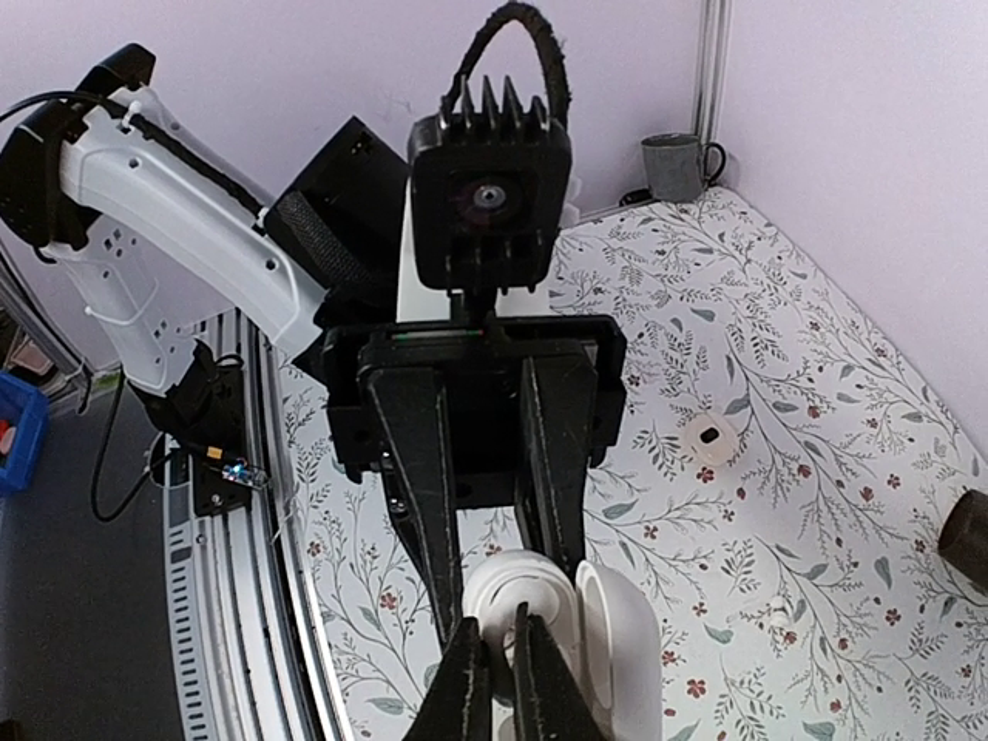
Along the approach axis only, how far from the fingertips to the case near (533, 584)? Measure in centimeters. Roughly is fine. ~1 centimeter
